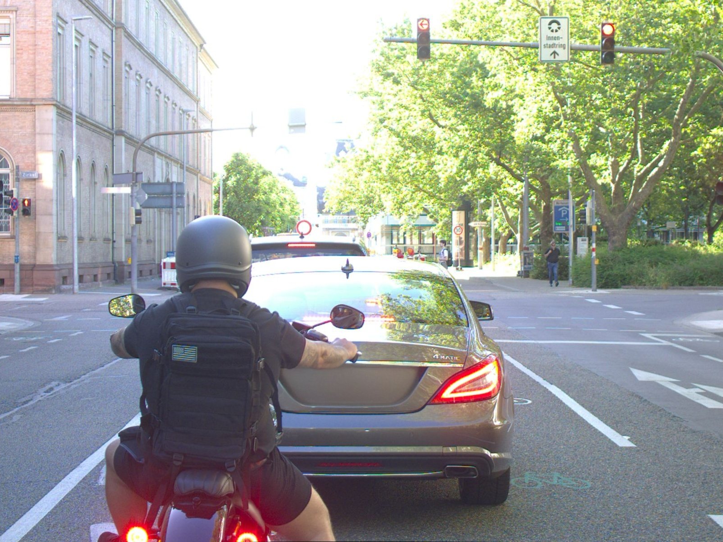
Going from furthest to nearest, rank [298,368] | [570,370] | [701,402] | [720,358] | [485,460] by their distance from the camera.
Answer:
1. [720,358]
2. [570,370]
3. [701,402]
4. [485,460]
5. [298,368]

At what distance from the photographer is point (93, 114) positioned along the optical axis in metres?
52.6

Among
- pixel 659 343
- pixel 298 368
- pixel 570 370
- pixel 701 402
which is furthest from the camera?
pixel 659 343

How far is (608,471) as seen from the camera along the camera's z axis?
416 inches

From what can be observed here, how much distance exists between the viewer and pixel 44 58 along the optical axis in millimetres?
48272

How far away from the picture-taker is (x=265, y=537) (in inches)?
194

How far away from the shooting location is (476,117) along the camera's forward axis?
70.3 metres

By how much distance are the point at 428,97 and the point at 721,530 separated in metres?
67.0

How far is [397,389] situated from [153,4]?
6036 cm

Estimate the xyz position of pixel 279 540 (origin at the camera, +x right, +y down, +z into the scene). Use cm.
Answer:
(-28, 90, 522)

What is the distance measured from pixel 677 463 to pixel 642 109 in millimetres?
45041

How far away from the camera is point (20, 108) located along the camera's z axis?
158ft

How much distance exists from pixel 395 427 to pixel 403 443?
0.14 m

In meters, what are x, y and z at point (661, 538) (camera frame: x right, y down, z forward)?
(1.59, 1.41, 8.19)

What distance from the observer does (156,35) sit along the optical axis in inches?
2650

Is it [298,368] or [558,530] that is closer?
[298,368]

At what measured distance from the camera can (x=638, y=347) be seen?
23.9 meters

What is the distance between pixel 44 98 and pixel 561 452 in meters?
39.0

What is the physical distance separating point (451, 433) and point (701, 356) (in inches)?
584

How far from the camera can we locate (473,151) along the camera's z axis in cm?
7256

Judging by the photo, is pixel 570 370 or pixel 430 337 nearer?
pixel 430 337

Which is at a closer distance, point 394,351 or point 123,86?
point 394,351

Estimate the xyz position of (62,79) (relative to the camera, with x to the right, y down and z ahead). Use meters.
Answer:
(-9.33, -5.94, 48.19)
